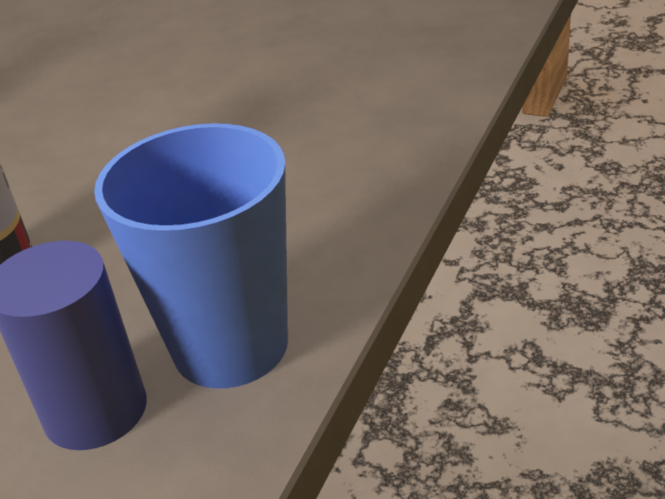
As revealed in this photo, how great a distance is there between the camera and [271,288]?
37.0 cm

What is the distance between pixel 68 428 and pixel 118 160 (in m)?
0.110

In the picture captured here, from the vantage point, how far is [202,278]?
34.6 cm

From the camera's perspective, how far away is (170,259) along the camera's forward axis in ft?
1.111

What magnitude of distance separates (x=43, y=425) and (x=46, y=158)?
0.237 m

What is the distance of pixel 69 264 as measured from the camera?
352 mm

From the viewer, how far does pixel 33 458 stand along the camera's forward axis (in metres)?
0.374

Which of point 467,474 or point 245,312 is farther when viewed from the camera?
point 467,474

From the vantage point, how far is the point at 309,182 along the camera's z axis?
1.686ft

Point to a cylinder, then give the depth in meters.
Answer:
(70, 344), 0.341 meters

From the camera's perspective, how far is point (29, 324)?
332 mm

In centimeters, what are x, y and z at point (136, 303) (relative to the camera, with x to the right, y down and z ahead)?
(-9.6, 2.6, 44.6)

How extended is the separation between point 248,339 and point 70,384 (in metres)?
0.073

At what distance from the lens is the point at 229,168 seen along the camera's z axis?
392mm

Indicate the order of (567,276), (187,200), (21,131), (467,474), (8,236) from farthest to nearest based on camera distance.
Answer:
(567,276), (467,474), (21,131), (8,236), (187,200)

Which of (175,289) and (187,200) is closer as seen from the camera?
(175,289)

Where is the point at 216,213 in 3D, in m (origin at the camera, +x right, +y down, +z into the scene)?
(-0.051, -0.016, 0.405)

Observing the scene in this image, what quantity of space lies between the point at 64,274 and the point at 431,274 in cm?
20.2
